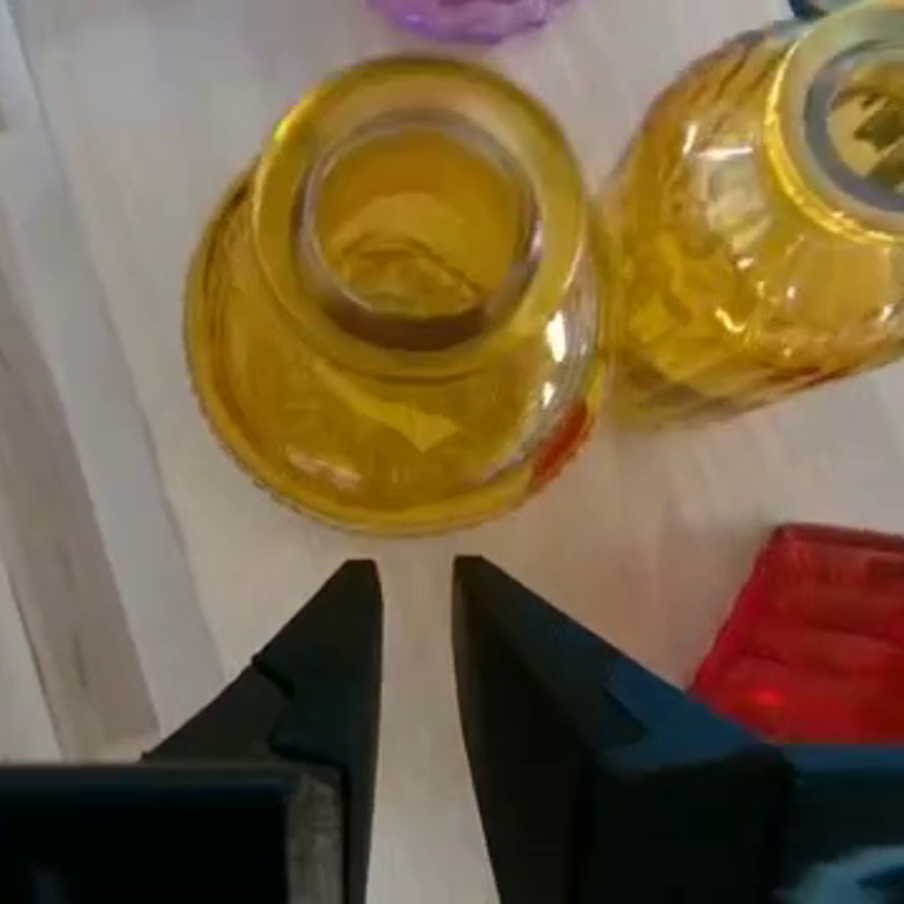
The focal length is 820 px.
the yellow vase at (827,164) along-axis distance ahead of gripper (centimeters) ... 3.1
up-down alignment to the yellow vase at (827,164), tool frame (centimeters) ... up by 5.4
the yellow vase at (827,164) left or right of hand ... right
